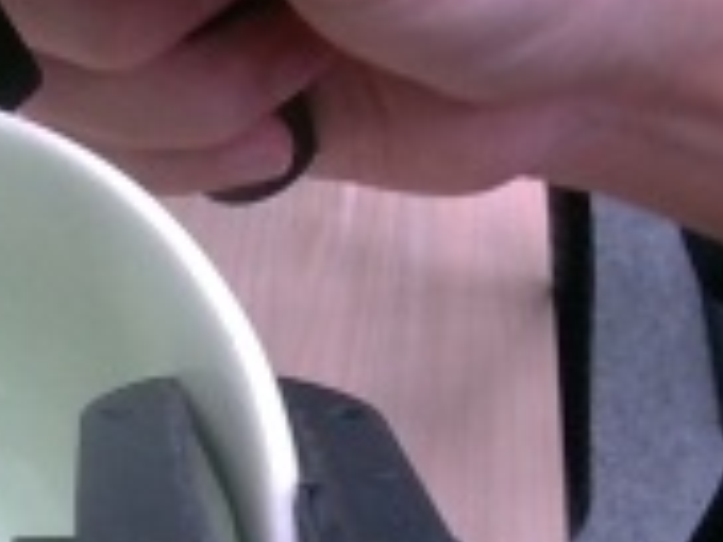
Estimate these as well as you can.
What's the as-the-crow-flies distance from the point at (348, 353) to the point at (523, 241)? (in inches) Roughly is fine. Approximately 3 inches.
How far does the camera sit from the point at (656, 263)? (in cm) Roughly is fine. 147 centimeters.
